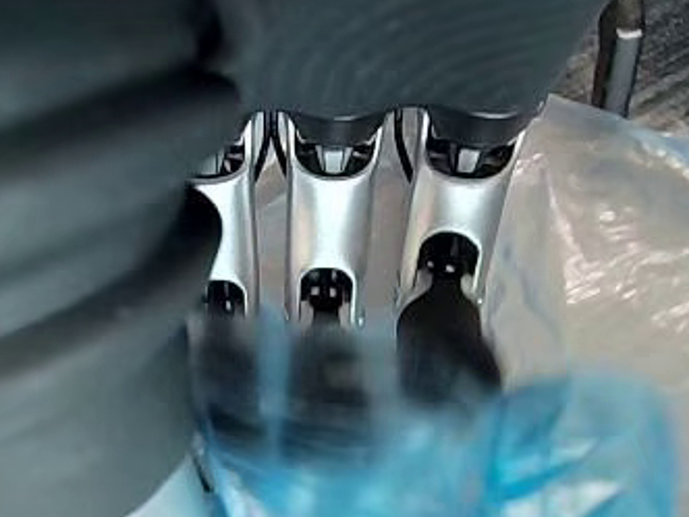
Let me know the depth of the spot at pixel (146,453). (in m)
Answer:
approximately 0.065 metres
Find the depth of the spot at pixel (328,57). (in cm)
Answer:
approximately 7.0 centimetres
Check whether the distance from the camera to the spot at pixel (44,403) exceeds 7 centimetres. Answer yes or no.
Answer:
no
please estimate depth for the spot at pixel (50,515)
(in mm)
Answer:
approximately 60 millimetres
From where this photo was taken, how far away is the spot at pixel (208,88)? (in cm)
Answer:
approximately 5.4 centimetres
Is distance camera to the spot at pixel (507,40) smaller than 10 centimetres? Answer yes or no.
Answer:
yes
